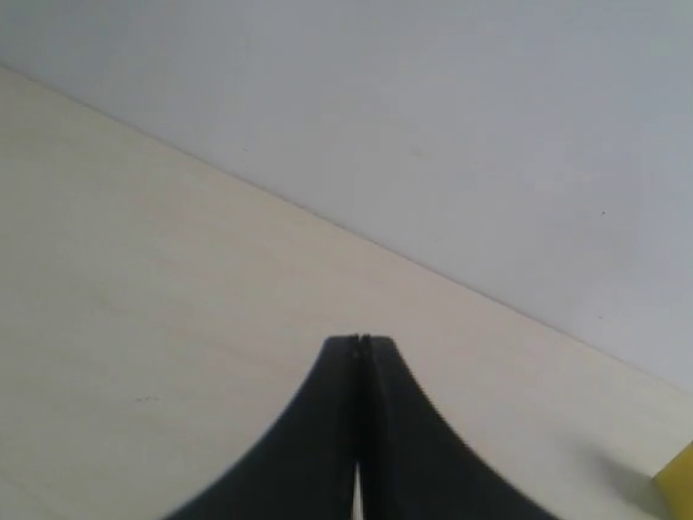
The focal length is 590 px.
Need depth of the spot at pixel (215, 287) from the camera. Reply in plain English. Relative to the camera, the spot at pixel (215, 287) sits at a depth of 497 millimeters.
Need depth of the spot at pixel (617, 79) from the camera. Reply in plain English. Relative to the camera, the spot at pixel (617, 79) sits at a depth of 614 millimeters.
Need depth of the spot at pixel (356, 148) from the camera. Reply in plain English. Relative to the camera, the spot at pixel (356, 148) sits at a depth of 664 millimeters.
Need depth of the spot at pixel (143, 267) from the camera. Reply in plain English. Relative to the camera, the spot at pixel (143, 267) sits at a depth of 473 millimeters.
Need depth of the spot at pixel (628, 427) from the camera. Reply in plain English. Relative to the camera, the spot at pixel (628, 427) sits at a depth of 652 millimeters.
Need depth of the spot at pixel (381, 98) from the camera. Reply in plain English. Relative to the camera, the spot at pixel (381, 98) sits at a depth of 633 millimeters.
